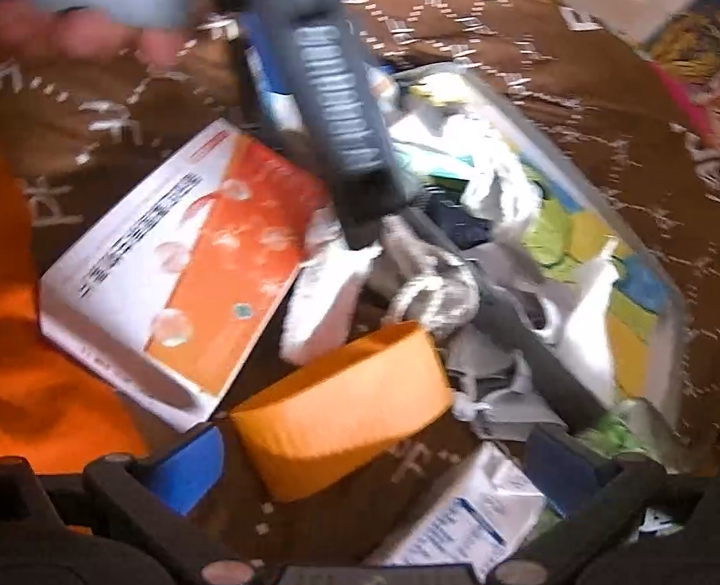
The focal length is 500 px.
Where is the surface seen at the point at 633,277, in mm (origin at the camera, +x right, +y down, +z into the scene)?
(278, -17, 459)

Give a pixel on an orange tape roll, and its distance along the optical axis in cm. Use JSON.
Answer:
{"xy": [342, 413], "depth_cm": 18.5}

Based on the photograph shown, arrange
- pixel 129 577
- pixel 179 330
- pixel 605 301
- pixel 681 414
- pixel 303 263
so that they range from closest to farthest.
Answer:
pixel 129 577
pixel 179 330
pixel 303 263
pixel 605 301
pixel 681 414

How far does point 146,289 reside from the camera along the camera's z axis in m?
0.16

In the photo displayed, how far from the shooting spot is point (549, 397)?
295 millimetres

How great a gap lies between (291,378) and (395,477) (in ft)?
0.22

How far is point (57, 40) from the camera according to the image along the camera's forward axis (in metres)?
0.11

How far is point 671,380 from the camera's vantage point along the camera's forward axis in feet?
1.20

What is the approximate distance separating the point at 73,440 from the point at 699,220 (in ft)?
2.08

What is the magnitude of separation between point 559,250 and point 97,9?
407mm

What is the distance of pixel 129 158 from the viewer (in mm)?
220

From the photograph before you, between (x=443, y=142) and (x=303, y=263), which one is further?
(x=443, y=142)

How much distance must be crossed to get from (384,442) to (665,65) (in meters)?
1.05

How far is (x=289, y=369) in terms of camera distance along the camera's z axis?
21.0cm

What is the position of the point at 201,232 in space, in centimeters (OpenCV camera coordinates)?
(-6.1, -2.3, 18.7)

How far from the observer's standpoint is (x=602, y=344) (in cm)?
31.2

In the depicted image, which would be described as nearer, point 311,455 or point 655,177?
point 311,455

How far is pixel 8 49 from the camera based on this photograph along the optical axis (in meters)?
0.10
